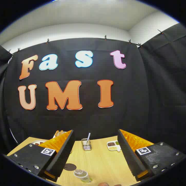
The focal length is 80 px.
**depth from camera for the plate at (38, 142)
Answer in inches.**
22.4

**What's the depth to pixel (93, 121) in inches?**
29.9

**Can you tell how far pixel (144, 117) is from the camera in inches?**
32.0

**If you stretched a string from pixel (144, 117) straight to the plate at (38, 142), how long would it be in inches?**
46.7

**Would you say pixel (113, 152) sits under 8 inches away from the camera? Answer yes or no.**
No.

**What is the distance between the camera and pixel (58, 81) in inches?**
30.2

